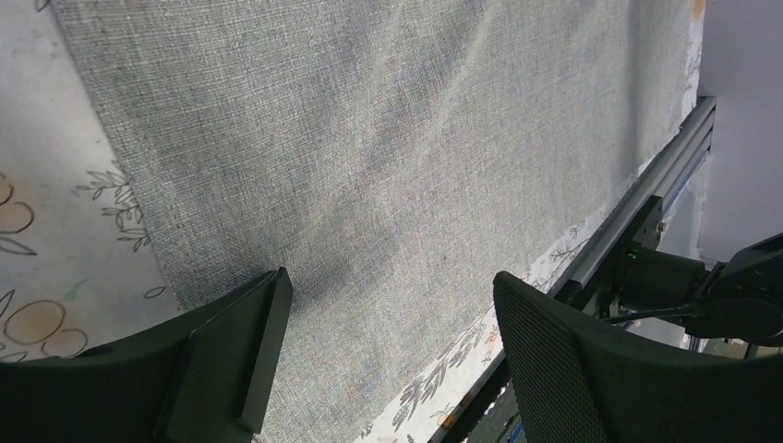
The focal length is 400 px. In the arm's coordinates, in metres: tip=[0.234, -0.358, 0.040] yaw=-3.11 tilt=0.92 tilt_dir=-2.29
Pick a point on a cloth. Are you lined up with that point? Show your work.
Cloth: at (370, 145)
Spot straight below the gripper: (343, 256)
Gap right in the picture ≈ 0.014 m
Gap up in the picture ≈ 0.047 m
Picture right, in the arm's axes = (cos(yaw), sin(yaw)) = (cos(-3.11), sin(-3.11)) = (-1.000, -0.032)
Picture up, in the arm's axes = (-sin(yaw), cos(yaw)) = (0.032, -1.000)
Move = gap right × picture right + gap up × picture up = 0.014 × (-1.000, -0.032) + 0.047 × (0.032, -1.000) = (-0.012, -0.047) m
Goal = tip + move = (0.234, -0.358) + (-0.012, -0.047) = (0.222, -0.405) m
Distance to move = √((-0.012)² + (-0.047)²) = 0.049 m
Lined up (within 0.02 m)? 0.049 ≥ 0.02, so no
